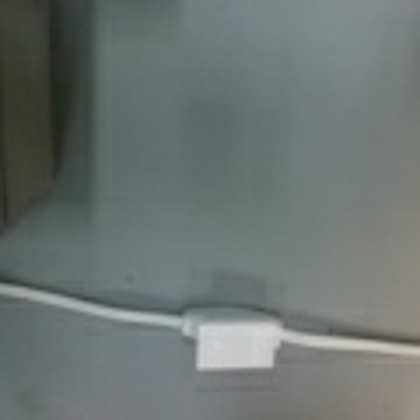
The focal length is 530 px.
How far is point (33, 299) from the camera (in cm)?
31.9
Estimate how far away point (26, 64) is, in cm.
23.5
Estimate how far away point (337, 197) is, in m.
0.290
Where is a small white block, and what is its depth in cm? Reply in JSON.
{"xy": [236, 344], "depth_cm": 29.6}
